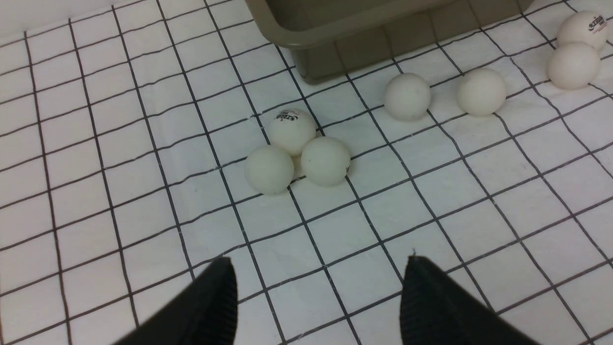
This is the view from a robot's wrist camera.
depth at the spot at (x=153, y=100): 0.424m
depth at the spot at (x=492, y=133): 0.383m
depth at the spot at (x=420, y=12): 0.361m
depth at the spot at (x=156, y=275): 0.338m
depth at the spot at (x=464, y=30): 0.429m
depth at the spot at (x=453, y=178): 0.363m
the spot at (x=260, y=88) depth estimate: 0.423m
